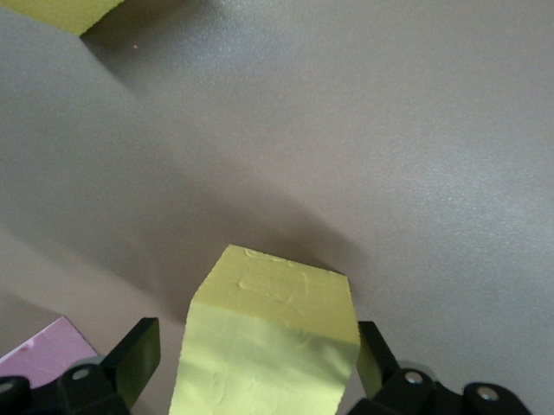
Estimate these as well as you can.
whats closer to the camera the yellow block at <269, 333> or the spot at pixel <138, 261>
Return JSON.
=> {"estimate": "yellow block at <269, 333>"}
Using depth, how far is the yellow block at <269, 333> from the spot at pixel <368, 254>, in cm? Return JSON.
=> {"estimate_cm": 7.4}
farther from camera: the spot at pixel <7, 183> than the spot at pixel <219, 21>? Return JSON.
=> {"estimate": true}
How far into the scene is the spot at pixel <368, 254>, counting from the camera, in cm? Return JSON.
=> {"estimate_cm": 17.1}
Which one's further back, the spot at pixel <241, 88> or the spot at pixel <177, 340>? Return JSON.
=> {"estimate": "spot at pixel <177, 340>"}
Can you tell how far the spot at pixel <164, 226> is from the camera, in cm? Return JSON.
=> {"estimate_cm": 17.8}
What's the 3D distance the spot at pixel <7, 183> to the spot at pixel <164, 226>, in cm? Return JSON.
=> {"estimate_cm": 9.0}
